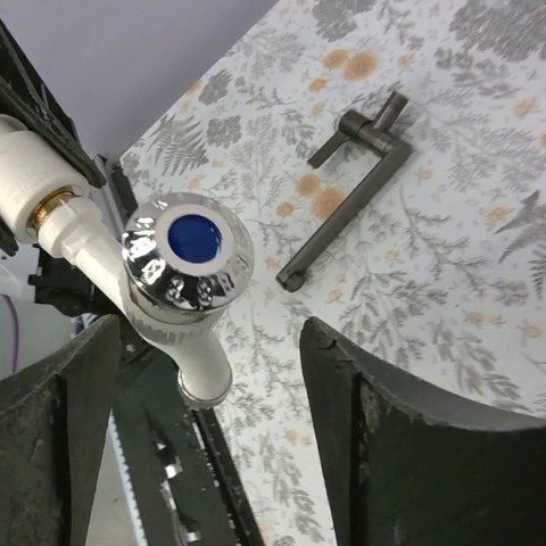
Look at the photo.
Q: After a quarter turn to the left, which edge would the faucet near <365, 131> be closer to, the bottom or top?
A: top
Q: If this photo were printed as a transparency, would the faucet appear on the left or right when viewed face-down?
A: left
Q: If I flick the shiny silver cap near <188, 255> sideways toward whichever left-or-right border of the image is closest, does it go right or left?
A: left
